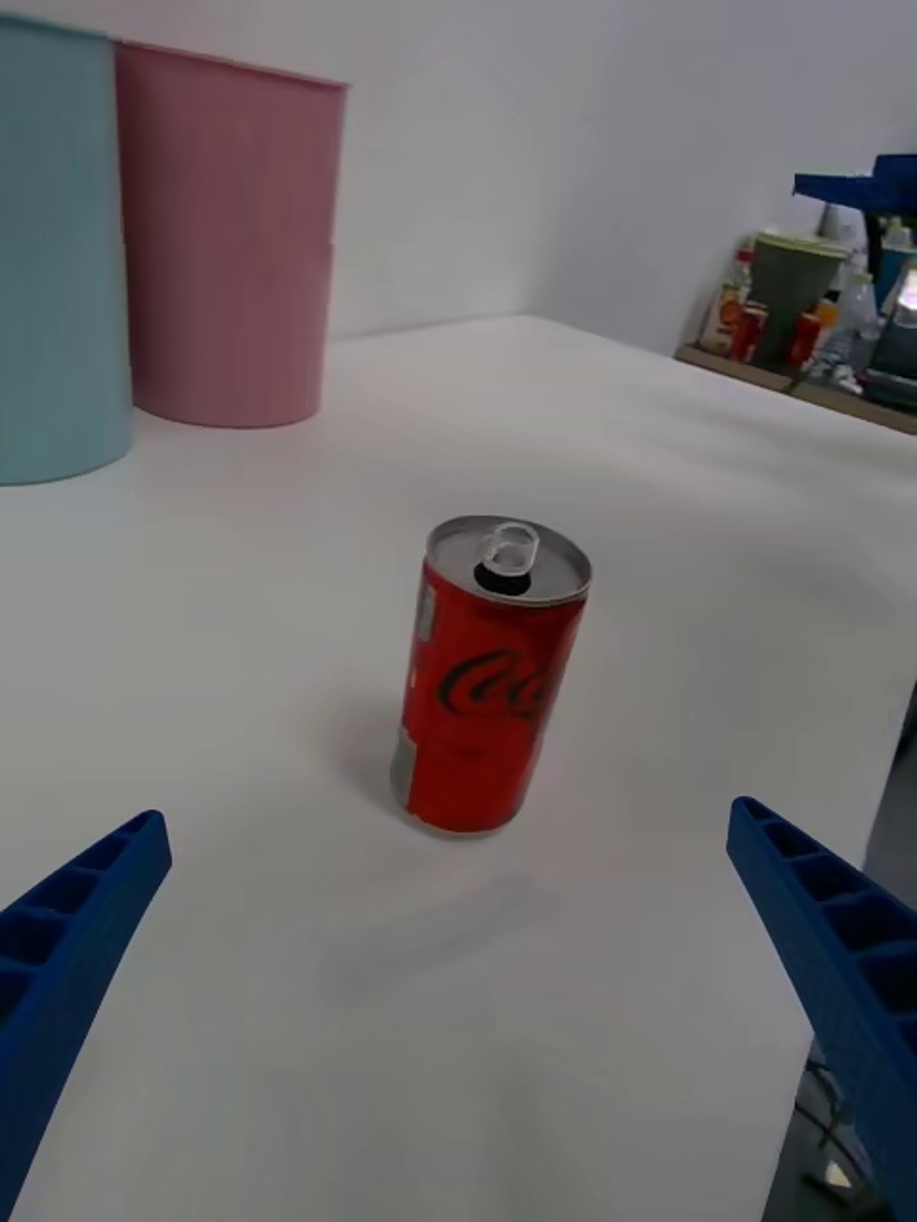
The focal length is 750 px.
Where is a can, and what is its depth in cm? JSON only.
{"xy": [486, 678], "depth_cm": 22.6}
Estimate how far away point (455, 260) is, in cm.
87.6
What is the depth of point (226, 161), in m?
0.45
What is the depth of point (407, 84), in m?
0.71
